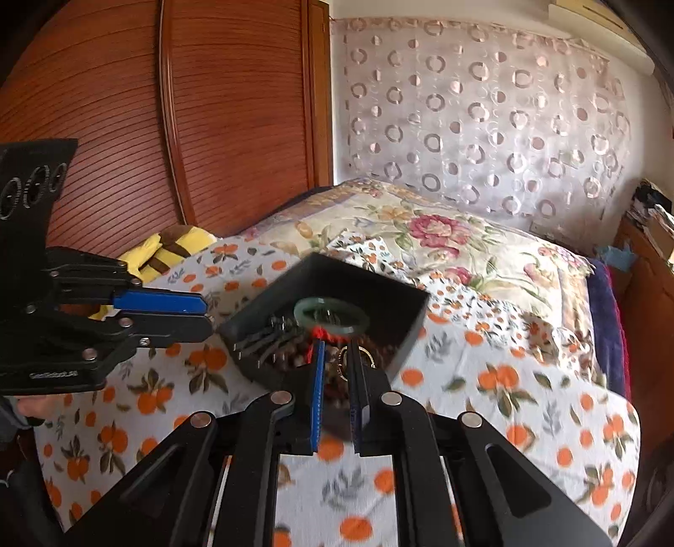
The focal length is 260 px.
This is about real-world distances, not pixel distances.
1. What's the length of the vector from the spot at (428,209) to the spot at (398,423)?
1.233 m
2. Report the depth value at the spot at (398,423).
0.067 m
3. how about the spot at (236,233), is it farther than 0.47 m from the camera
Yes
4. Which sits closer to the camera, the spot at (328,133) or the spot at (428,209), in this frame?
The spot at (428,209)
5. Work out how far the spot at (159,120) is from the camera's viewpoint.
0.573 m
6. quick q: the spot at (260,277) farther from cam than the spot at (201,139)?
No
